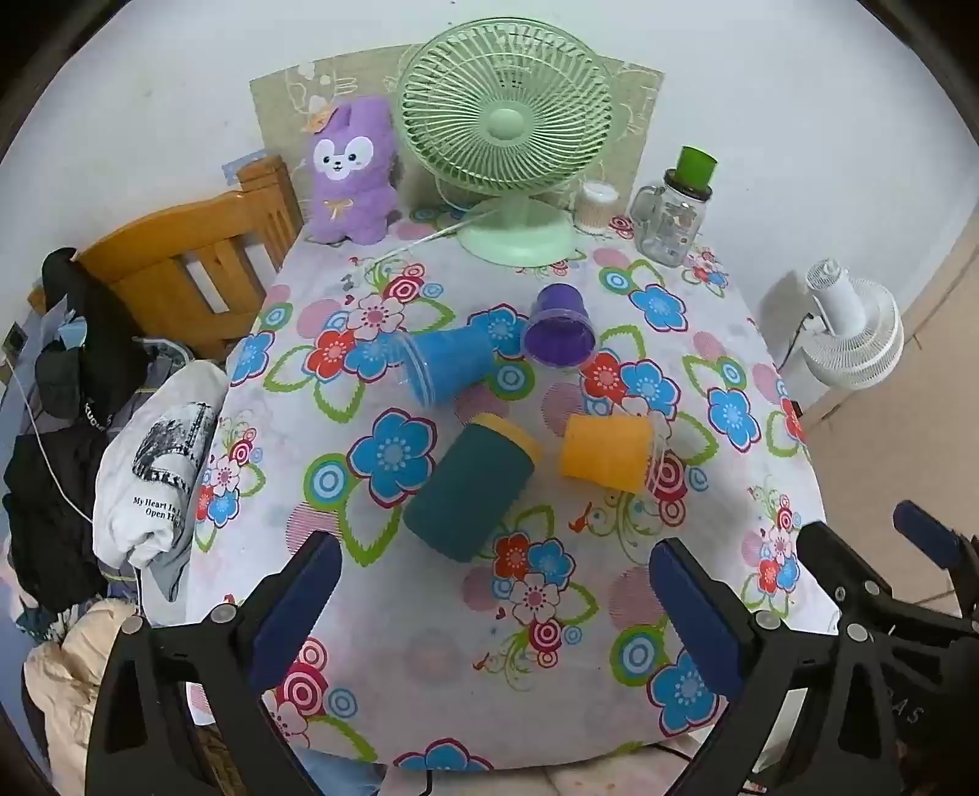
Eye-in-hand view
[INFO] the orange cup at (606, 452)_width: 7 cm
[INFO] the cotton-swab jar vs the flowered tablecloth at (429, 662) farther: The cotton-swab jar
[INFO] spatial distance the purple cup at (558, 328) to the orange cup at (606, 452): 17 cm
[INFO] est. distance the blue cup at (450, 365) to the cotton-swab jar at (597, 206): 38 cm
